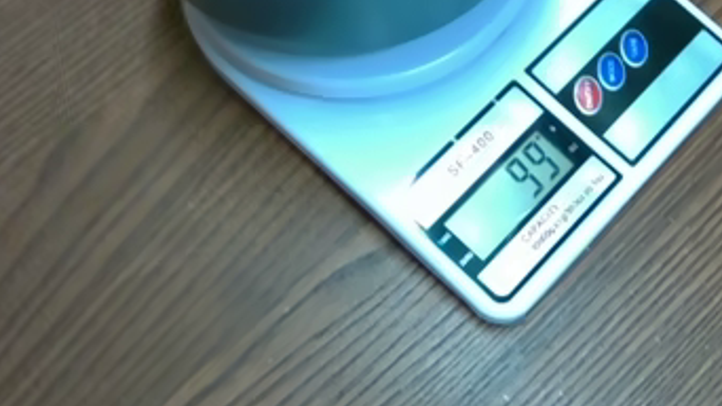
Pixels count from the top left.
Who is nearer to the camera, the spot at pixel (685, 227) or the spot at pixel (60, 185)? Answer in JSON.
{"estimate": "spot at pixel (685, 227)"}
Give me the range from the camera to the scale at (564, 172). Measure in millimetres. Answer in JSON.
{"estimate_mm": 249}
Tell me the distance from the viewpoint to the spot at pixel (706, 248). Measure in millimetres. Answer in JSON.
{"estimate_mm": 247}
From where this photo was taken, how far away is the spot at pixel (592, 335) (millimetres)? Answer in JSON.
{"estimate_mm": 242}
